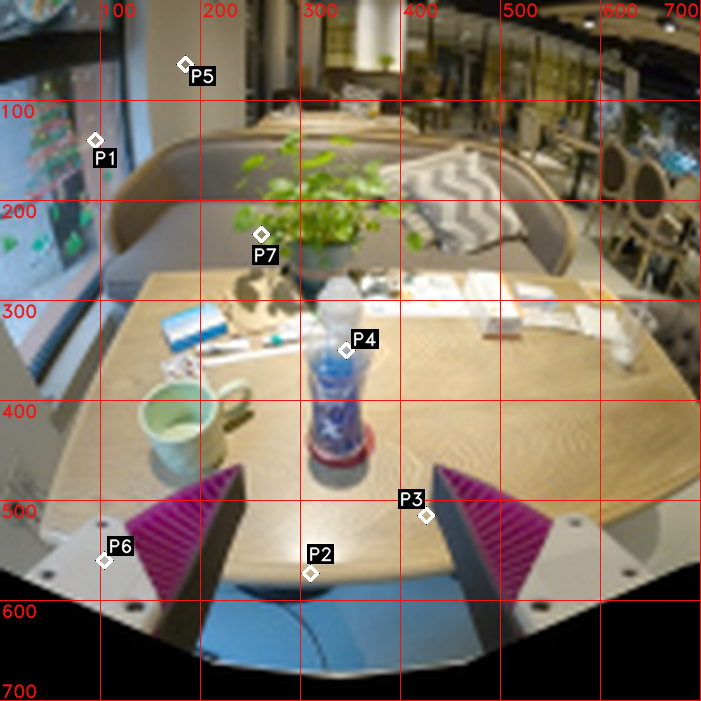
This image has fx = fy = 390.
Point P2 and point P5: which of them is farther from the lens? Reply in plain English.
Point P5 sits farther back.
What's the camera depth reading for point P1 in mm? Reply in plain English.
About 1237 mm.
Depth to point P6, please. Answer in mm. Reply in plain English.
Point P6 sits about 73 mm away.
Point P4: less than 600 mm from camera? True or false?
true
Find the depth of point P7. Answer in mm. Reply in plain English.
Roughly 1354 mm.
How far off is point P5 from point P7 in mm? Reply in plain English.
roughly 1441 mm
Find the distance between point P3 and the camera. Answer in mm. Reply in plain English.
That's 434 mm.
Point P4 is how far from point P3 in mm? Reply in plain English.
Best guess: 231 mm.
